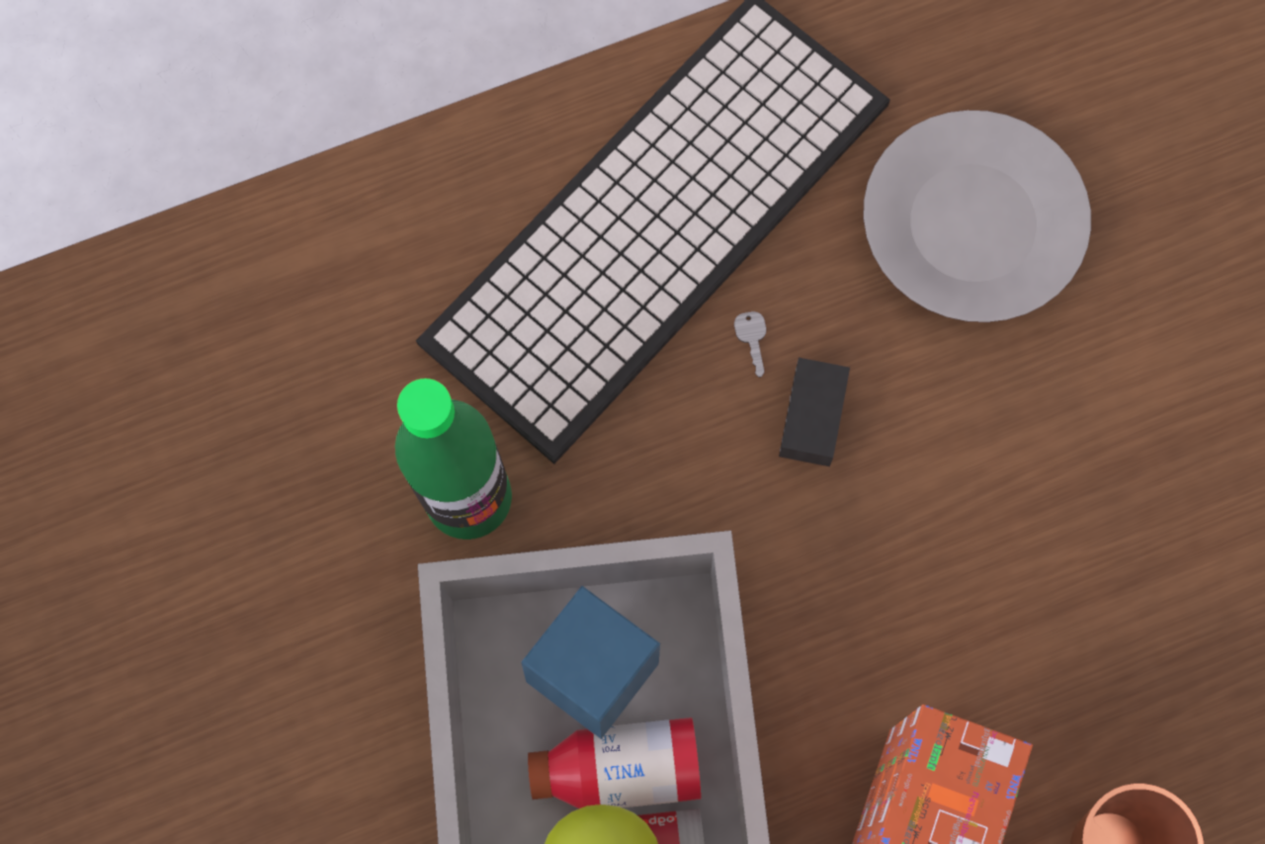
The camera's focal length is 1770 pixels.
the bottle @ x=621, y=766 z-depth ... 1.11 m
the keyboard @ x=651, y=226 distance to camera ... 1.24 m
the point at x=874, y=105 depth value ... 1.27 m
